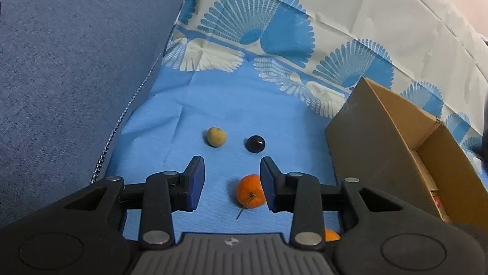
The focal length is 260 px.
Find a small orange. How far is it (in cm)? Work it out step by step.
Position in the image: (249, 194)
Opposite edges: (245, 176), (253, 208)
Size in pixels = sqrt((253 - 245)**2 + (208 - 176)**2) = 33 px
Physical size ~ 3.7 cm
Distance = focal length * physical size / size in pixels = 260 * 3.7 / 33 = 29.2 cm
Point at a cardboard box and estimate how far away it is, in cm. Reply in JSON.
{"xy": [382, 141], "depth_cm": 31.8}
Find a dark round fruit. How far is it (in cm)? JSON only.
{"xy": [255, 144], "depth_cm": 36.3}
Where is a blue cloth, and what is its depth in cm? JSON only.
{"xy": [81, 32], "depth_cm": 16.7}
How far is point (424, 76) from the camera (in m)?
0.660
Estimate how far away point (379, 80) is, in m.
0.651
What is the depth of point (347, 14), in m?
0.570
